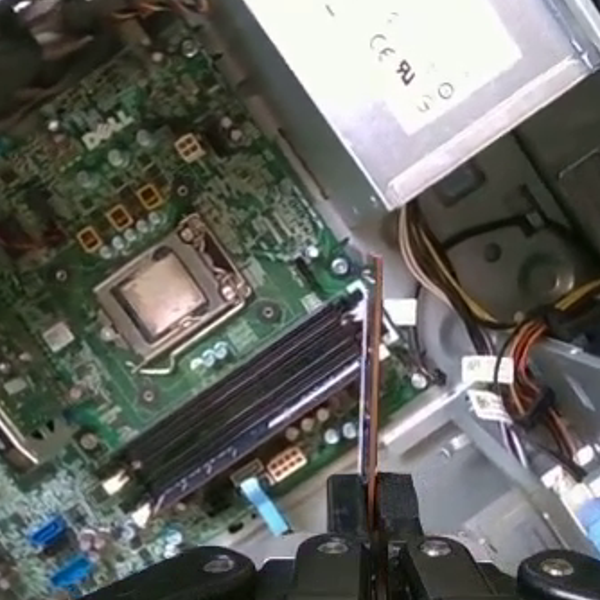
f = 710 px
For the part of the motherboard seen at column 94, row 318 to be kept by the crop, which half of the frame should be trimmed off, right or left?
right
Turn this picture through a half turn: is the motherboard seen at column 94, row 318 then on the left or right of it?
right
